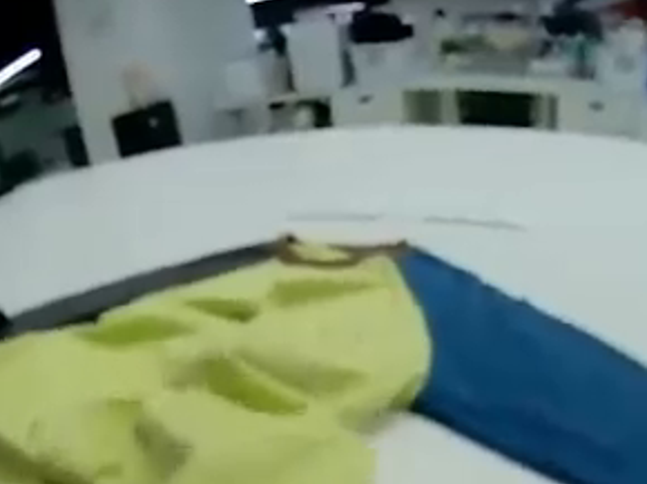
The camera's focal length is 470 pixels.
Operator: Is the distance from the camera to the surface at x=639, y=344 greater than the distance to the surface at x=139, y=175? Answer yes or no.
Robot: no
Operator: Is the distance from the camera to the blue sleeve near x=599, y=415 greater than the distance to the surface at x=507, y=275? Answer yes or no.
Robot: no
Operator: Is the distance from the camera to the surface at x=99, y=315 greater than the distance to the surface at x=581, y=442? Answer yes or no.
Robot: yes
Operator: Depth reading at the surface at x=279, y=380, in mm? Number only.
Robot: 270
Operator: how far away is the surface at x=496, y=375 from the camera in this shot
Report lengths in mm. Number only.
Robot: 269
